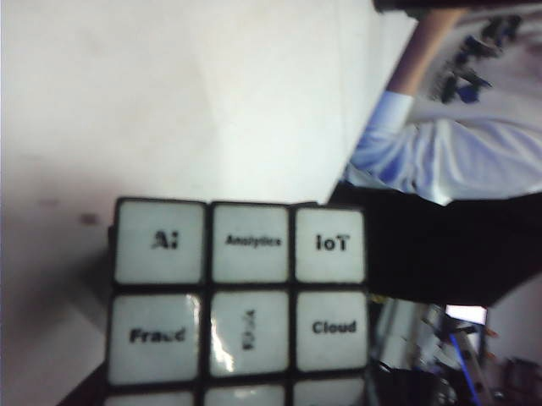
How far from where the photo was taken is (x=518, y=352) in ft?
10.833

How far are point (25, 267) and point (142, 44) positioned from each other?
74 millimetres

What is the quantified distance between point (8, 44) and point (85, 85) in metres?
0.021

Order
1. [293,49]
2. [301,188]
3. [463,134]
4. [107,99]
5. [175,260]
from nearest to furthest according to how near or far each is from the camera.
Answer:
1. [175,260]
2. [107,99]
3. [293,49]
4. [301,188]
5. [463,134]

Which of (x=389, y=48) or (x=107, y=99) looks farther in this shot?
(x=389, y=48)

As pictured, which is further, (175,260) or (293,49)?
(293,49)

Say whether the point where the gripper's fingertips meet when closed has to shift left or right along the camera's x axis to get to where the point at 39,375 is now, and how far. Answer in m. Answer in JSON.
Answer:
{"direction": "left", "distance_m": 0.058}

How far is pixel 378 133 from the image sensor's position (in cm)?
65.6

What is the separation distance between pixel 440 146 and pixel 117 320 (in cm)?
65.1

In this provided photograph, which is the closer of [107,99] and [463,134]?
[107,99]

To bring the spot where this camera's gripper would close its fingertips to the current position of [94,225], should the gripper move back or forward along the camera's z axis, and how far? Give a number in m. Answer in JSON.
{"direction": "forward", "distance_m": 0.023}

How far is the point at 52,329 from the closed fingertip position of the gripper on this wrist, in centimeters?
5.8

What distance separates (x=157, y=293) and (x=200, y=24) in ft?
0.363

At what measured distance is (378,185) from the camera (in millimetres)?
761

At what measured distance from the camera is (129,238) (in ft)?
0.247

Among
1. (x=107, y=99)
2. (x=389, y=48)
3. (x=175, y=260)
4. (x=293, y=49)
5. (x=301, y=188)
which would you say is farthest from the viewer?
(x=389, y=48)

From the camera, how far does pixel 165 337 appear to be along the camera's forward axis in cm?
7.4

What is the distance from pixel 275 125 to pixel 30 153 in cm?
13.9

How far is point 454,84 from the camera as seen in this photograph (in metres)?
0.698

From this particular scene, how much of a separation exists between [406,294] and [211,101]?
81.1 cm

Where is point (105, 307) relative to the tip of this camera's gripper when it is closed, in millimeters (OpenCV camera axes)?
(-48, -4, 32)

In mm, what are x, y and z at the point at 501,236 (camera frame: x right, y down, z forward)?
(438, 64, 757)

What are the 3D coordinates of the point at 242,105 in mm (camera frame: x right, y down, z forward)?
(-17, -47, 182)

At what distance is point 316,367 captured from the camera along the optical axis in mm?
83

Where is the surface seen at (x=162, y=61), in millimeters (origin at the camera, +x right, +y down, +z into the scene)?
(-39, -49, 131)

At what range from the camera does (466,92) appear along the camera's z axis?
68.0 centimetres

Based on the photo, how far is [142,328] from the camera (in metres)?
0.074
